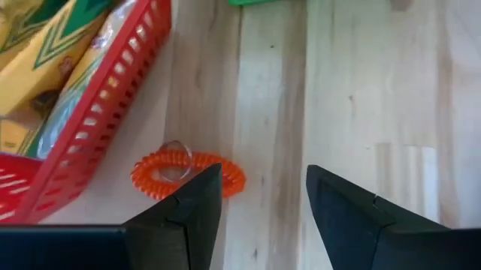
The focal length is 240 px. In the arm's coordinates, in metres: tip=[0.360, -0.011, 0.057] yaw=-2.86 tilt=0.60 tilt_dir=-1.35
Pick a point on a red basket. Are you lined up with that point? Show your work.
Red basket: pixel (98, 113)
Going straight down, the gripper lands at: (256, 184)
Offset right in the picture: about -0.079 m
Offset up in the picture: about 0.031 m
Picture right, in the arm's axes = (cos(yaw), sin(yaw)) = (cos(-2.86), sin(-2.86)) = (-0.961, -0.278)
Picture up, in the arm's axes = (-sin(yaw), cos(yaw)) = (0.278, -0.961)
Move = offset right * picture right + offset up * picture up = -0.079 * (-0.961, -0.278) + 0.031 * (0.278, -0.961) = (0.085, -0.008) m
Target = tip + move = (0.360, -0.011) + (0.085, -0.008) = (0.445, -0.019) m
Length of the move = sqrt(0.085^2 + (-0.008)^2) = 0.085 m
Lined up (within 0.02 m)? 0.085 >= 0.02, so no
